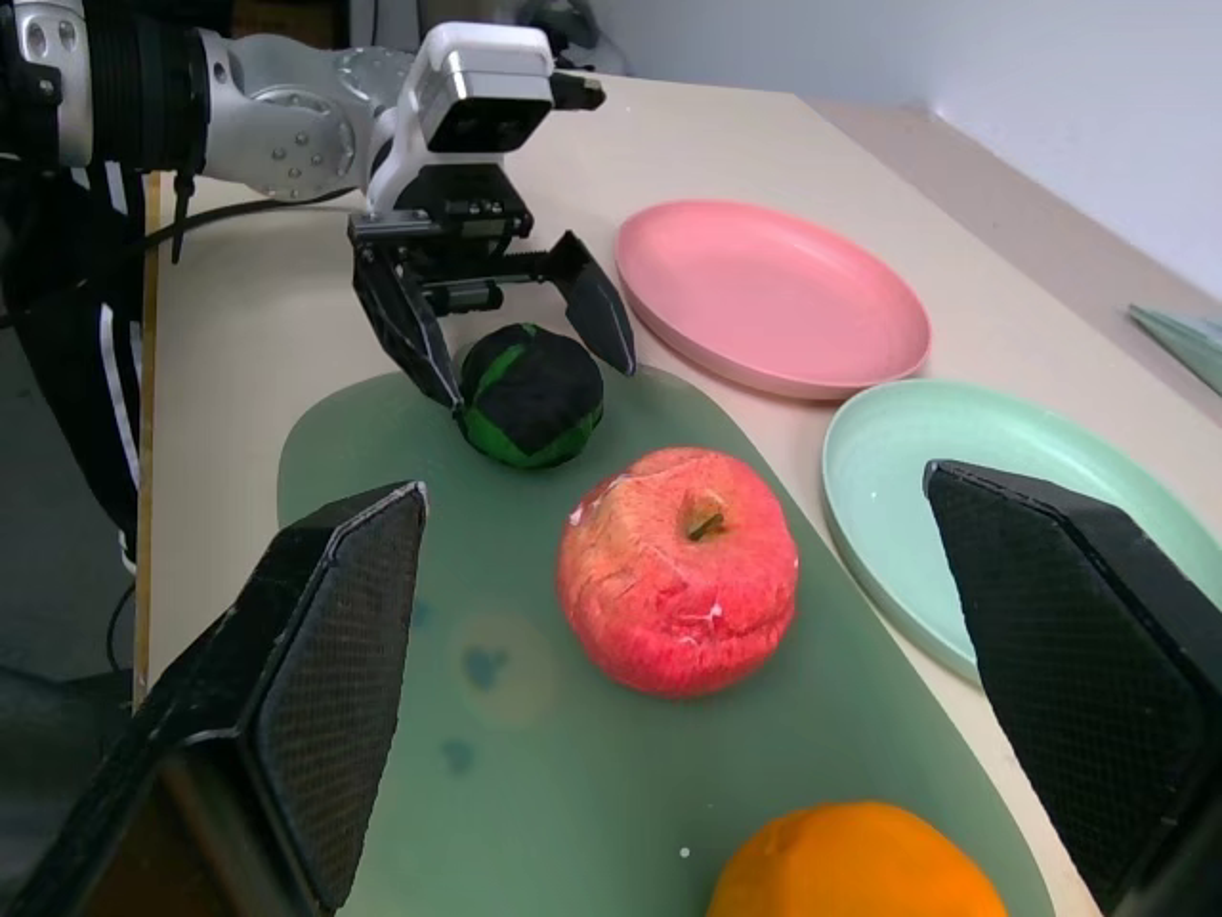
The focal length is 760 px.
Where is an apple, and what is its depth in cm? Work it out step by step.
Location: (676, 572)
Edges: (621, 475), (743, 678)
Span in the image = √((743 - 621)² + (678 - 475)²) = 237 px
Physical span ≈ 7.1 cm
Depth = focal length · physical span / span in the image = 760 · 7.1 / 237 = 22.8 cm
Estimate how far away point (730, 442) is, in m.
0.357
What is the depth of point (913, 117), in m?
0.832
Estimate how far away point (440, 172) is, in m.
0.296
